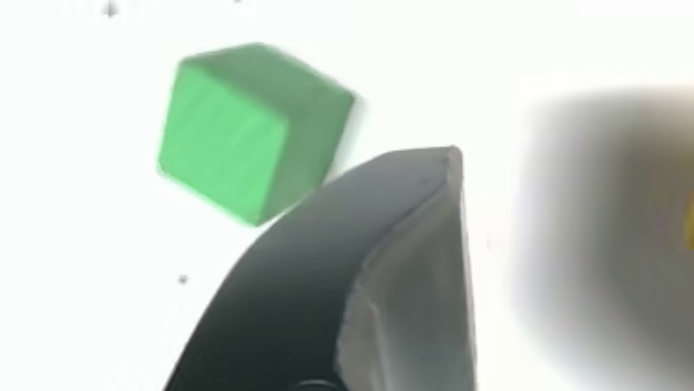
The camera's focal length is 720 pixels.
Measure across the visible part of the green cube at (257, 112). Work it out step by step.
True size ≈ 5.2 cm
Opposite edges: (207, 197), (289, 58)
Apparent size = √((289 − 207)² + (197 − 58)²) = 161 px
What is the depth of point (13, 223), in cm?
32.0
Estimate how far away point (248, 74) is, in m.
0.214
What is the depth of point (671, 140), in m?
0.205
